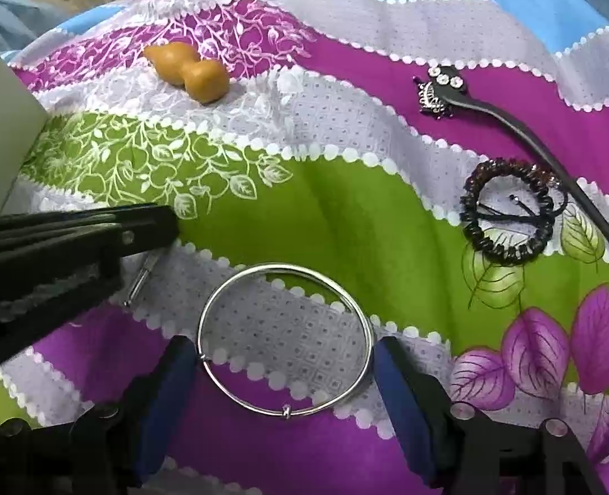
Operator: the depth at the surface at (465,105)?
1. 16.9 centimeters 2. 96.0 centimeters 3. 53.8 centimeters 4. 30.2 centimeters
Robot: 1.
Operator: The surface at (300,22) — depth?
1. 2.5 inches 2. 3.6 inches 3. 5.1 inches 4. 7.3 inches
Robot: 4.
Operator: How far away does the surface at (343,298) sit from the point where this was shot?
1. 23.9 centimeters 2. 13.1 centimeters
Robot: 2.
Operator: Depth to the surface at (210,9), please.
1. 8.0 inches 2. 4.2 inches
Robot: 1.
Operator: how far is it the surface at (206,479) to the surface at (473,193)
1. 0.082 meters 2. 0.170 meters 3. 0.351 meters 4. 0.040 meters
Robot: 2.
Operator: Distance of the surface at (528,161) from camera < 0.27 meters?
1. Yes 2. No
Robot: 1.
